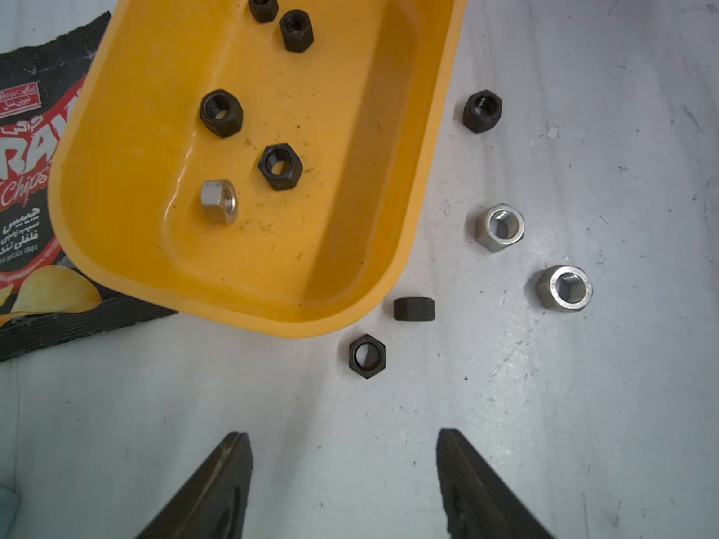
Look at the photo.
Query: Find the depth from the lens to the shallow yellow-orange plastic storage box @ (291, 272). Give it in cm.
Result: 18.3cm
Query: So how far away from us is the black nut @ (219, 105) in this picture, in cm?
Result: 19.4cm
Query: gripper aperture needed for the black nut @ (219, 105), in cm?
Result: 2.5cm
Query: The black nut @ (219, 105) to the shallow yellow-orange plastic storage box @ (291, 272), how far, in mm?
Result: 112mm
